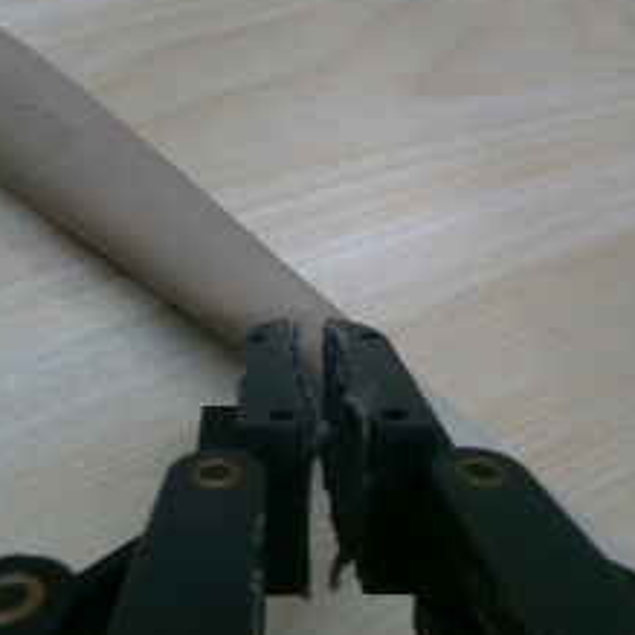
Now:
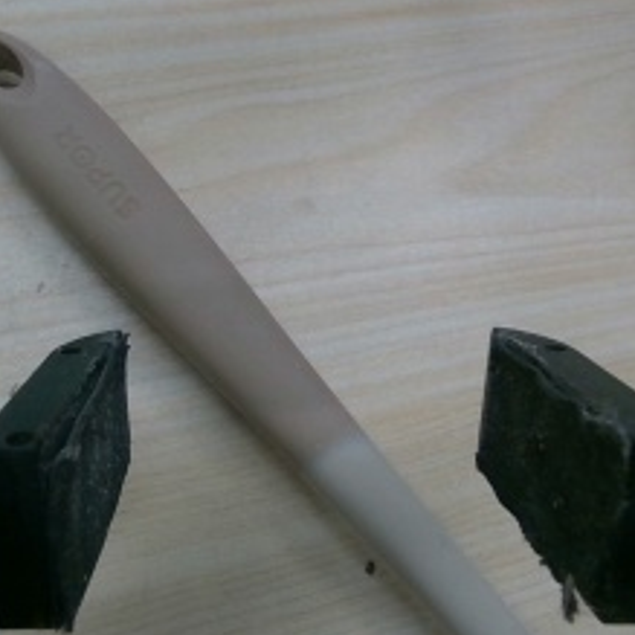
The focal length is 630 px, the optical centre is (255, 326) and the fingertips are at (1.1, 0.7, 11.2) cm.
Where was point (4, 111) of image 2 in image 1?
out of view
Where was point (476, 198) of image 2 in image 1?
[437, 101]
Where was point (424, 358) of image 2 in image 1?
[422, 262]
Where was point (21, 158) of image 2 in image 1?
out of view
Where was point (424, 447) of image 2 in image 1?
[442, 355]
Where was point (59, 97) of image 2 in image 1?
out of view
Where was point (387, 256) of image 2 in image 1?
[360, 167]
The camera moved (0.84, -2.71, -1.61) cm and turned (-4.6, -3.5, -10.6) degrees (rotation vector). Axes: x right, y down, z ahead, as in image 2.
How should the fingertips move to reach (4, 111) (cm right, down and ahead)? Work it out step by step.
In image 1: out of view, so can't triangulate
Depth ≈ 13.9 cm
Right of the camera = (x − centre x) × depth ÷ focal length = (4 − 255) × 13.9 ÷ 630 = -5.5 cm
Down from the camera = (y − centre y) × depth ÷ focal length = (111 − 326) × 13.9 ÷ 630 = -4.7 cm
From the fingertips = (right, down, depth) − fingertips = (-5.5, -4.7, 13.9) − (1.1, 0.7, 11.2) = (-6.6, -5.4, 2.7) cm
If I closed now, would that point be between the fingertips? no
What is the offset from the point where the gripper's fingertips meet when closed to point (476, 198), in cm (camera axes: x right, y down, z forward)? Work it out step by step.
In image 1: (437, 101)
Lens distortion: small
With the camera's turn undone = (437, 101) rotated by (4.6, 3.5, 10.6) degrees = (531, 80)
Parallax in y = 80 − 198 = -118 px
Pixels from centre = 80 − 326 = -246 px
Depth = (focal length × move down − pixels from centre × move ahead) ÷ parallax = (630 × (-2.71) − (-246) × (-1.61)) ÷ (-118) = (-1707.3 − 396.06) ÷ (-118) = -2103.36 ÷ (-118) = 17.8 cm
Right of the camera = (x − centre x) × depth ÷ focal length = (476 − 255) × 17.8 ÷ 630 = 6.2 cm
Down from the camera = (y − centre y) × depth ÷ focal length = (198 − 326) × 17.8 ÷ 630 = -3.6 cm
From the fingertips = (right, down, depth) − fingertips = (6.2, -3.6, 17.8) − (1.1, 0.7, 11.2) = (5.1, -4.3, 6.6) cm
If I closed now, would that point be between the fingertips? no
